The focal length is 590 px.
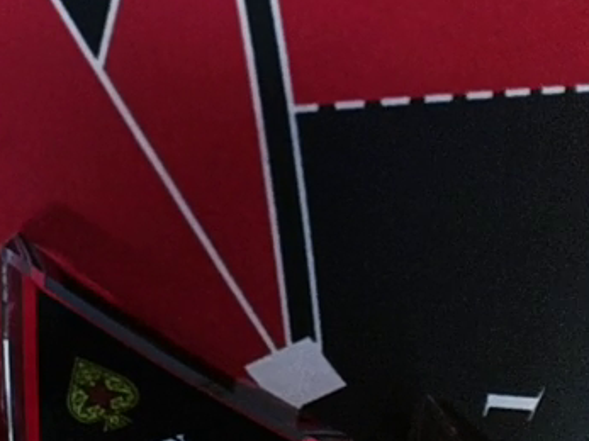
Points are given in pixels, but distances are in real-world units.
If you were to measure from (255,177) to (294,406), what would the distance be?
0.042 metres

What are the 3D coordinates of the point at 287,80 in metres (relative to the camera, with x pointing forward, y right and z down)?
(0.088, -0.001, -0.021)

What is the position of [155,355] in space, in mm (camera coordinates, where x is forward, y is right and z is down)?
(91, -22, 22)

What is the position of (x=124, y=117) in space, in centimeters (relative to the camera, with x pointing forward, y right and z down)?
(8.6, -2.6, -1.6)

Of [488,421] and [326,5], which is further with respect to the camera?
[488,421]

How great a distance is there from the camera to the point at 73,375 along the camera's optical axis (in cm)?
8.9

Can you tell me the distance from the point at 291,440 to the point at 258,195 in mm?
43

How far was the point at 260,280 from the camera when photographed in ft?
0.311

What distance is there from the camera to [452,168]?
96mm

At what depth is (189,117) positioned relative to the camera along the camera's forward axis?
8.7 centimetres

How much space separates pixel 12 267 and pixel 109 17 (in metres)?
0.042

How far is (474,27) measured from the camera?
91mm

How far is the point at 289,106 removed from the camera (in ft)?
0.292

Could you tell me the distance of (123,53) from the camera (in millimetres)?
83

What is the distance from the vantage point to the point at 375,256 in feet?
0.319

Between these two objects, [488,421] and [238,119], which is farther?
[488,421]

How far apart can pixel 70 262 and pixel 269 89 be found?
0.138 ft

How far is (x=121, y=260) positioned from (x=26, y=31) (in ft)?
0.129

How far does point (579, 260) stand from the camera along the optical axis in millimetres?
105

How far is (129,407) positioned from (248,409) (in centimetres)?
2.0
